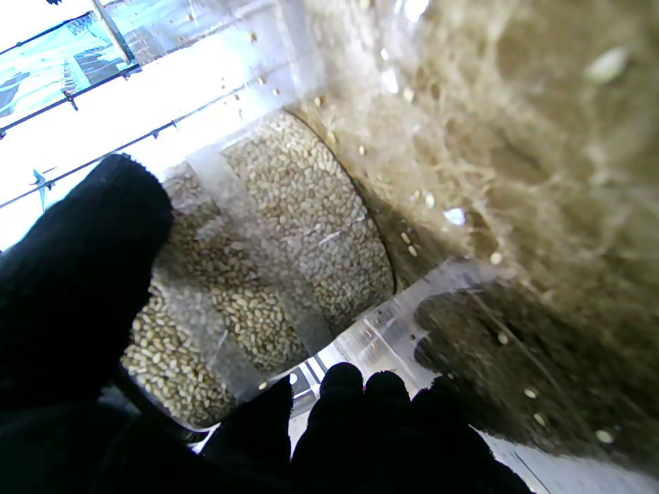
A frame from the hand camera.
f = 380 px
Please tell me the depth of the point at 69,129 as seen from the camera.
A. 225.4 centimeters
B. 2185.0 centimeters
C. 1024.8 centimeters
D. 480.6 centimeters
A
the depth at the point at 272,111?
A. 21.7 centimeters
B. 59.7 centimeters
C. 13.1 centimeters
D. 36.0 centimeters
C
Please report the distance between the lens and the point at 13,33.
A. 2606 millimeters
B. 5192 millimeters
A
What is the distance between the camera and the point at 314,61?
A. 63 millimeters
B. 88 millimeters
B
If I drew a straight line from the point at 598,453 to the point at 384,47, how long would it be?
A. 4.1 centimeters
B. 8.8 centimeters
B
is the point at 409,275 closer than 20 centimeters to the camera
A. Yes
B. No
A
